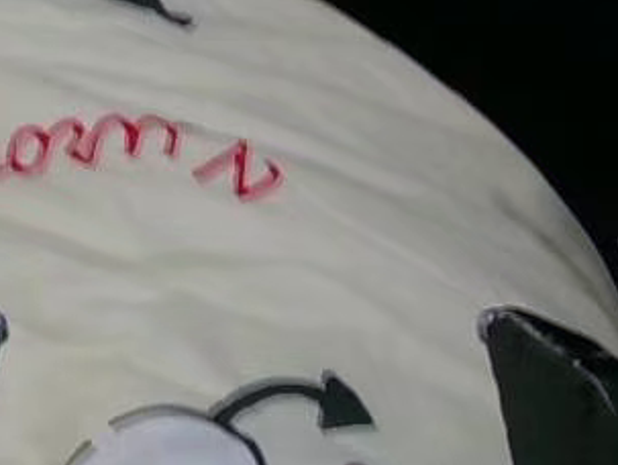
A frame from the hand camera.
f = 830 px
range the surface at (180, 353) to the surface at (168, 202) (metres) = 0.071
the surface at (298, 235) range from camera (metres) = 0.316
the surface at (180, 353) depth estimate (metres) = 0.259
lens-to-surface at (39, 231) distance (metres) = 0.283
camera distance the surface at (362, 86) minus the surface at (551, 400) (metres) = 0.308
